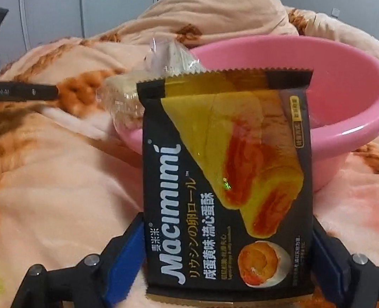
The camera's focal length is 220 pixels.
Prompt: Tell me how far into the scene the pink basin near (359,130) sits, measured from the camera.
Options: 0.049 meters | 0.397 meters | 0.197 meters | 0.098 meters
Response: 0.098 meters

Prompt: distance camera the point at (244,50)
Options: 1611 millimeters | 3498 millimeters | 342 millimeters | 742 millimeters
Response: 342 millimeters

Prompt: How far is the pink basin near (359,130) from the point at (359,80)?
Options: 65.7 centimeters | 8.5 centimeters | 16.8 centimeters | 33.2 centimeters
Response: 16.8 centimeters

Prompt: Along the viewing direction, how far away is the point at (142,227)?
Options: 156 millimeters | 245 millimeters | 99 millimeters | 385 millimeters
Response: 99 millimeters

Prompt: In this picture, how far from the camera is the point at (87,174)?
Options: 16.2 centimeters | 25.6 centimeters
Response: 16.2 centimeters

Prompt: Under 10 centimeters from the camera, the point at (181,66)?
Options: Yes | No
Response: No

